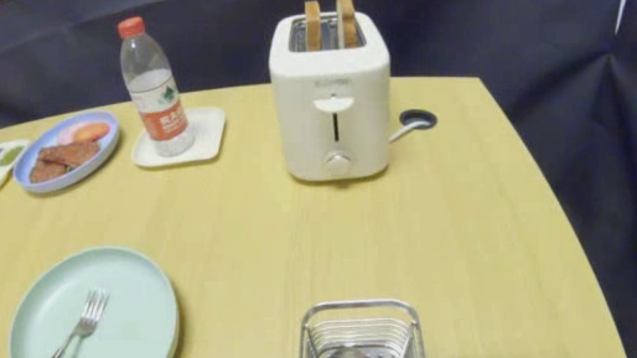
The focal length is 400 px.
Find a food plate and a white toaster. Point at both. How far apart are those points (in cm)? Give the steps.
Food plate: pixel (81, 126), depth ≈ 59.5 cm
White toaster: pixel (329, 83), depth ≈ 36.1 cm
Difference in the image plane ≈ 45.0 cm
Depth difference = 59.5 - 36.1 = 23.4 cm
Distance = sqrt(difference in the image plane^2 + depth difference^2) = sqrt(45.0^2 + 23.4^2) = 50.7 cm
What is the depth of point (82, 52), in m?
0.660
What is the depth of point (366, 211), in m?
0.441
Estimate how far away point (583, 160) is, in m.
0.845
